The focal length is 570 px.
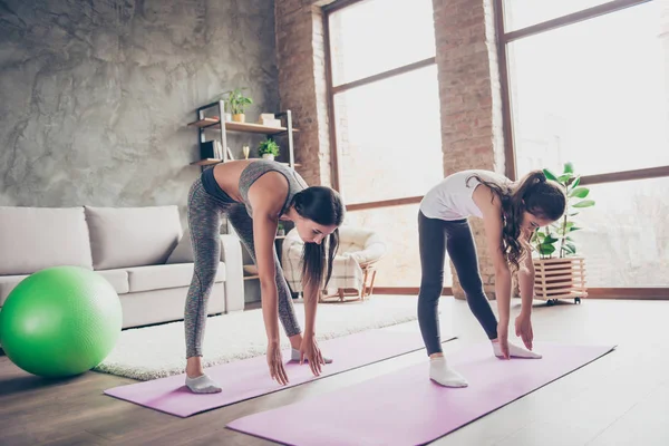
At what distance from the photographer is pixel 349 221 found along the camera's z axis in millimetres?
5695

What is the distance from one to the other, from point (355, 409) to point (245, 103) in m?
4.35

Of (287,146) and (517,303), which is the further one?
(287,146)

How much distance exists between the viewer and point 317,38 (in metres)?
5.86

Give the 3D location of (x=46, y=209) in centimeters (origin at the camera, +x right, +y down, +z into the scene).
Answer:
(-200, -10, 394)

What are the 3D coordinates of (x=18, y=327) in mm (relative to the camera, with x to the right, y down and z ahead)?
(-1217, 401, 2180)

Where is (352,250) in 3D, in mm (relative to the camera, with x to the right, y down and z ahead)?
(169, 251, 5211)

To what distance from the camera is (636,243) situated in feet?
13.3

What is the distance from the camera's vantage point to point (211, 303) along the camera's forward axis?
4.10 m

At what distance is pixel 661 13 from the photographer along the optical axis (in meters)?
3.97

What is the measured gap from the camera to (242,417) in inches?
65.7

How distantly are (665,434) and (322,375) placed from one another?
1.17 m

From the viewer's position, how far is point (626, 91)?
415 centimetres

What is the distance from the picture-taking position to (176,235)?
461cm

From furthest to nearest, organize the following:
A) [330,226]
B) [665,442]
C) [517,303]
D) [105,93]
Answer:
[105,93]
[517,303]
[330,226]
[665,442]

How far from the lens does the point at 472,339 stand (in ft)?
8.99

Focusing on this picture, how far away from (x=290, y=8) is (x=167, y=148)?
2.10 meters

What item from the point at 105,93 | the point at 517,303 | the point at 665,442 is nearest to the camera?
the point at 665,442

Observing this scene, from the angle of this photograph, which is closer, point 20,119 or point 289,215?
point 289,215

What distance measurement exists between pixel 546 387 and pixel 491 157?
287cm

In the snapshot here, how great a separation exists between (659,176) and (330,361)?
113 inches

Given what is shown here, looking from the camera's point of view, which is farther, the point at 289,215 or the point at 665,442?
the point at 289,215

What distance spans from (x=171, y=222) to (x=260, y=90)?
198 cm
